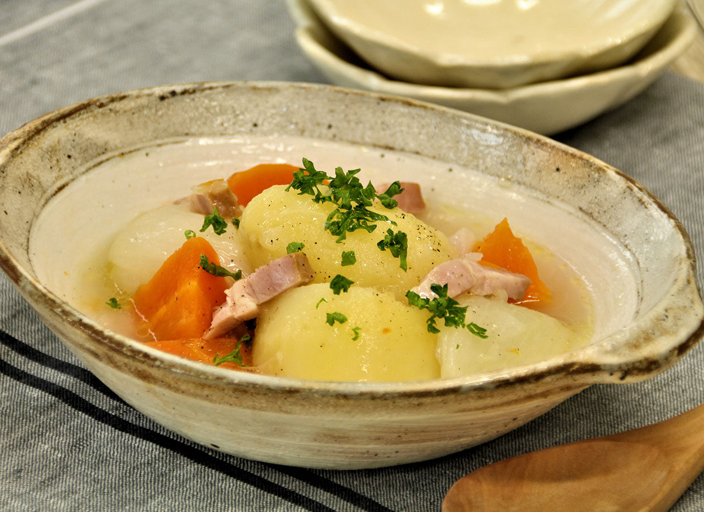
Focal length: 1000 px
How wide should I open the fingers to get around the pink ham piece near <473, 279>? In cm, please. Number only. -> 1.2
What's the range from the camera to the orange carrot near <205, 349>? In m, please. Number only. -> 0.297
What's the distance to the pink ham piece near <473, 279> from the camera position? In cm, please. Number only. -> 30.2
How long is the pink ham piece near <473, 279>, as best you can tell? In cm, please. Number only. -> 3.2
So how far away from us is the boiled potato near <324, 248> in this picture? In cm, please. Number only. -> 30.8
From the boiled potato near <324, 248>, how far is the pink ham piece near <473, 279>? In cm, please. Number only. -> 4.7
